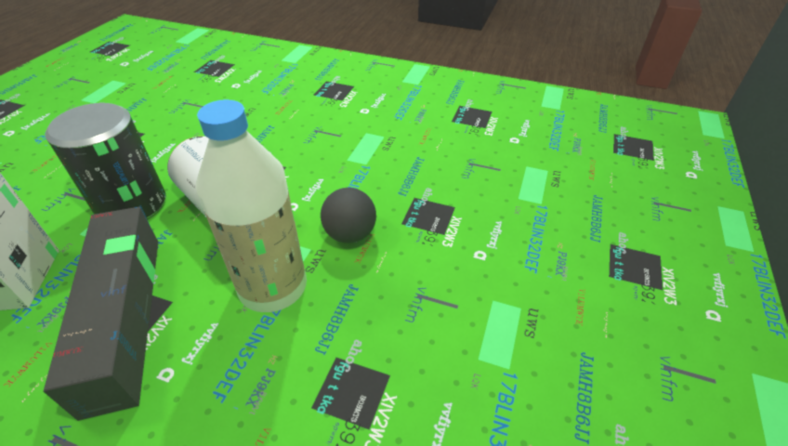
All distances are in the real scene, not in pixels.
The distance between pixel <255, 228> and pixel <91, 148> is 8 inches.
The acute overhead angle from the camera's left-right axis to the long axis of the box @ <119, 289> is 75 degrees.
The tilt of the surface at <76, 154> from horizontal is 90 degrees.
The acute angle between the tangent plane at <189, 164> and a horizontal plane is 34 degrees.
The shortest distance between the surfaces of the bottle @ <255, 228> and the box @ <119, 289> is 3 inches.
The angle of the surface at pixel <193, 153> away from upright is 77 degrees.
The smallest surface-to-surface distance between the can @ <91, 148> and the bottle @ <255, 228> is 5 inches.
